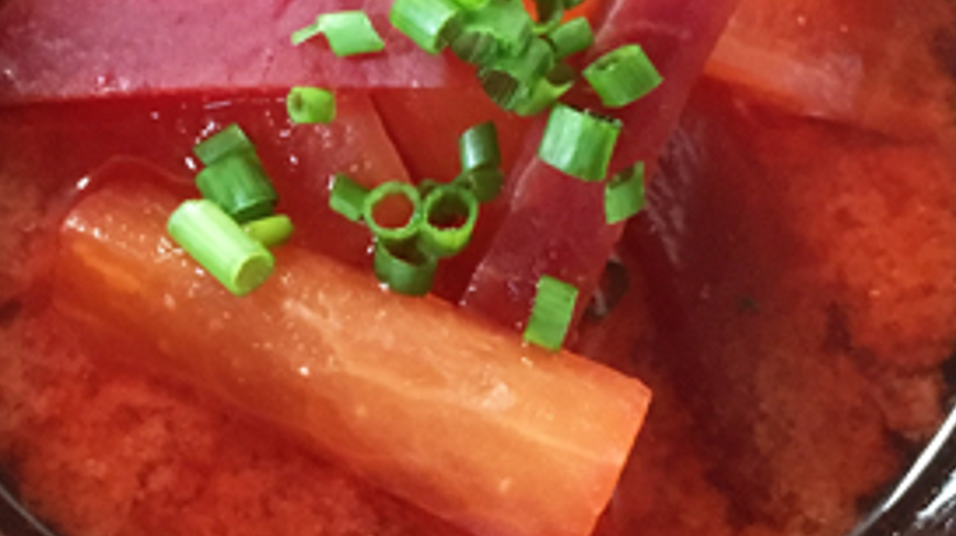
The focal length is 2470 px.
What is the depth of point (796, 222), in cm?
21.8
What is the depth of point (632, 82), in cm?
20.2
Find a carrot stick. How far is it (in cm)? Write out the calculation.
Pixel: (369, 376)
Opposite edges: (61, 243), (614, 488)
Span in the image = √((614 - 61)² + (488 - 243)²) = 605 px
Physical span ≈ 5.0 cm
Depth = focal length × physical span / span in the image = 2470 × 5.0 / 605 = 20.4 cm
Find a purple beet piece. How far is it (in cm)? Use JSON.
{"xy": [176, 26], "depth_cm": 20.9}
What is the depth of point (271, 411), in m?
0.208
